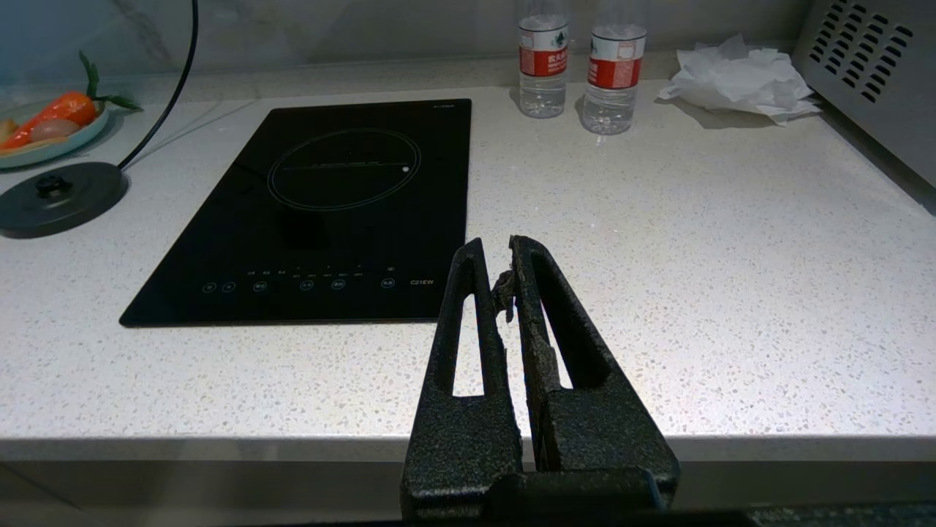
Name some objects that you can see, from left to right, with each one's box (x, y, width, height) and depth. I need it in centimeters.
1. plate: [0, 101, 109, 68]; 71.8 cm
2. orange carrot: [0, 91, 97, 59]; 68.5 cm
3. black induction cooktop: [120, 100, 351, 226]; 51.6 cm
4. clear plastic water bottle: [517, 0, 52, 119]; 58.5 cm
5. clear plastic water bottle: [582, 0, 67, 135]; 54.1 cm
6. crumpled white tissue: [658, 34, 163, 91]; 64.1 cm
7. silver microwave oven: [793, 0, 143, 186]; 53.8 cm

